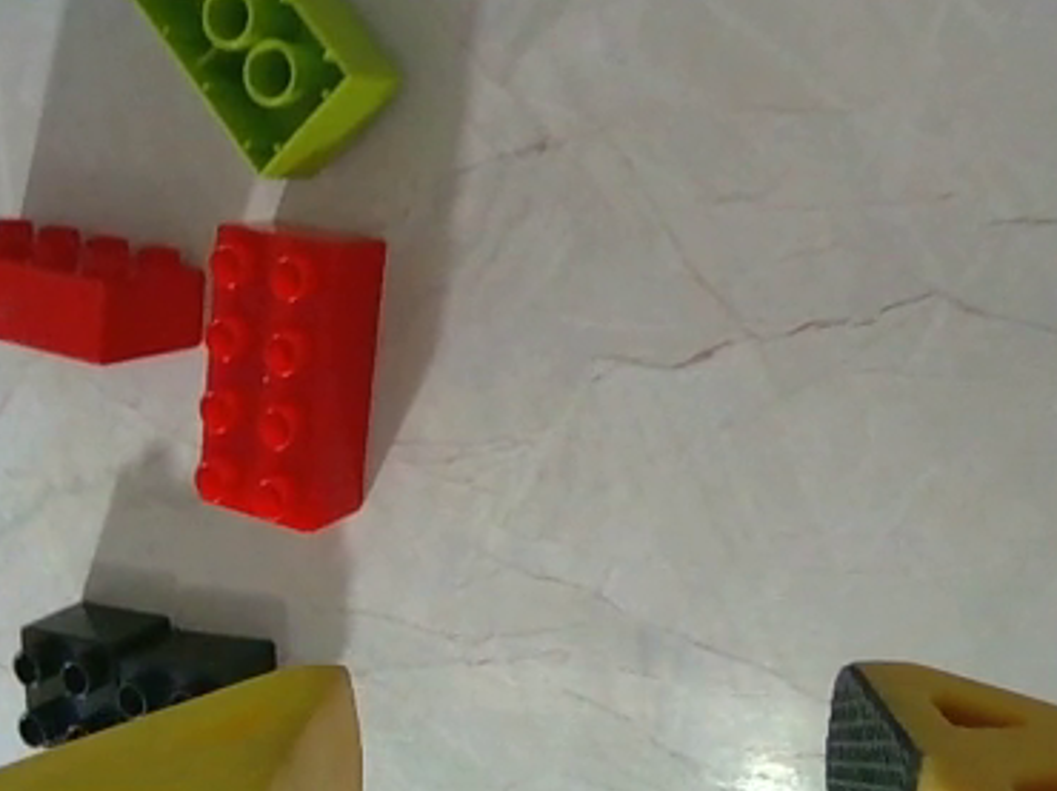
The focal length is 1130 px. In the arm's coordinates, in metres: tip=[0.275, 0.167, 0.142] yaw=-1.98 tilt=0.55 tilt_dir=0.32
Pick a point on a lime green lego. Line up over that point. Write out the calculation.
Lime green lego: pixel (258, 27)
Spot straight below the gripper: (852, 450)
Error right in the image ~ -0.117 m
Error up in the image ~ 0.086 m
Image right, in the arm's axes = (cos(yaw), sin(yaw)) = (cos(-1.98), sin(-1.98)) = (-0.398, -0.917)
Image up, in the arm's axes = (-sin(yaw), cos(yaw)) = (0.917, -0.398)
Move = error right * image right + error up * image up = -0.117 * (-0.398, -0.917) + 0.086 * (0.917, -0.398) = (0.125, 0.073) m
Goal = tip + move = (0.275, 0.167) + (0.125, 0.073) = (0.400, 0.240) m
Distance to move = sqrt(0.125**2 + 0.073**2) = 0.145 m
Lined up before the move (within 0.02 m)? 0.145 >= 0.02, so no
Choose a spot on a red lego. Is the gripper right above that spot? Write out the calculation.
Red lego: pixel (295, 298)
Spot straight below the gripper: (852, 450)
Error right in the image ~ -0.109 m
Error up in the image ~ 0.029 m
Image right, in the arm's axes = (cos(yaw), sin(yaw)) = (cos(-1.98), sin(-1.98)) = (-0.398, -0.917)
Image up, in the arm's axes = (-sin(yaw), cos(yaw)) = (0.917, -0.398)
Move = error right * image right + error up * image up = -0.109 * (-0.398, -0.917) + 0.029 * (0.917, -0.398) = (0.070, 0.088) m
Goal = tip + move = (0.275, 0.167) + (0.070, 0.088) = (0.345, 0.255) m
Distance to move = sqrt(0.070**2 + 0.088**2) = 0.112 m
Lined up (within 0.02 m)? 0.112 >= 0.02, so no
